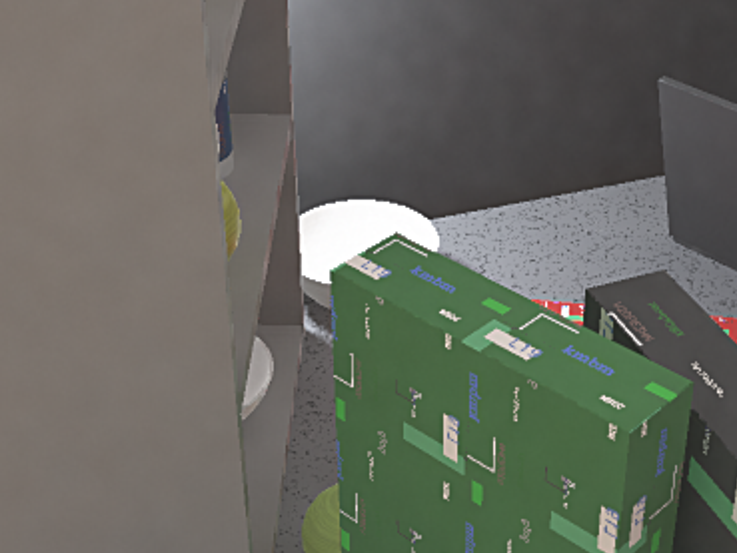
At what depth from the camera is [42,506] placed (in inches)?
38.13

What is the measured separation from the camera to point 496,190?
155.2 cm

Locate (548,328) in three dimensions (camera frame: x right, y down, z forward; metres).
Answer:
(0.099, 0.029, 0.834)

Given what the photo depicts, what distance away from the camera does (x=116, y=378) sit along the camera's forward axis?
0.907 meters

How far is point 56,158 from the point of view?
0.822 metres

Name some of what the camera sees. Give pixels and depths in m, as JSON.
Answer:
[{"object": "box", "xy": [734, 536], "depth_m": 0.833}]

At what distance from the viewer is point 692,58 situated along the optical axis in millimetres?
1539

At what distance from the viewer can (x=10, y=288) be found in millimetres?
873

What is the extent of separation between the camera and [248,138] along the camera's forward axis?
1.200 meters

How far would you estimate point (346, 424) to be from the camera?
0.945m

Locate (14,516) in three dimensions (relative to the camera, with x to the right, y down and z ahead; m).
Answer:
(-0.227, 0.154, 0.975)
